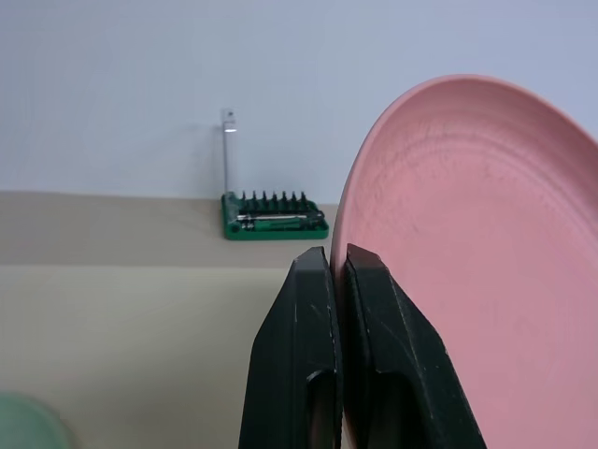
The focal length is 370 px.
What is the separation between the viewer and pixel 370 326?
6.6 centimetres

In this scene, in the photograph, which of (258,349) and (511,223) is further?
(511,223)

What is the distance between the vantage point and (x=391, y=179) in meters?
0.139

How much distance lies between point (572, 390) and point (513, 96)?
4.88 inches

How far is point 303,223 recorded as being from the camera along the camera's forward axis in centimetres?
53.4

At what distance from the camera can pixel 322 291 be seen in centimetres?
7.2

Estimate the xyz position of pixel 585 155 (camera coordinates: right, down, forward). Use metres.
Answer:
(0.136, -0.034, 0.173)

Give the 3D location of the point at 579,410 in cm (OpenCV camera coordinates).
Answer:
(10.8, 7.1, 14.1)

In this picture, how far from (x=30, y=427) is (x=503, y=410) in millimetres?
274

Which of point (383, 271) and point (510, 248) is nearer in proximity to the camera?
point (383, 271)

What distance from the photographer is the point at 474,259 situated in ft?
0.488

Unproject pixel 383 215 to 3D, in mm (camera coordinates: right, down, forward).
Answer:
(30, -4, 132)

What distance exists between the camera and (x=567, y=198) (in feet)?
0.598

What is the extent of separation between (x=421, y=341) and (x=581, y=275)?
0.160 m

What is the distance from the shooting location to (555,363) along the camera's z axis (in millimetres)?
148

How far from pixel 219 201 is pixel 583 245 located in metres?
0.492

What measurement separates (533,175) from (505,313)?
76 millimetres

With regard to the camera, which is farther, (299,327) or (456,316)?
(456,316)

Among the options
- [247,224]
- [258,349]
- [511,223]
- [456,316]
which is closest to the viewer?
[258,349]

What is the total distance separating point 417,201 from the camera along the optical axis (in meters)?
0.145

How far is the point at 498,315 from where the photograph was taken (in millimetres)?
144

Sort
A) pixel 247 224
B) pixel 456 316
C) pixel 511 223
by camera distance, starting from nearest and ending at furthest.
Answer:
pixel 456 316
pixel 511 223
pixel 247 224
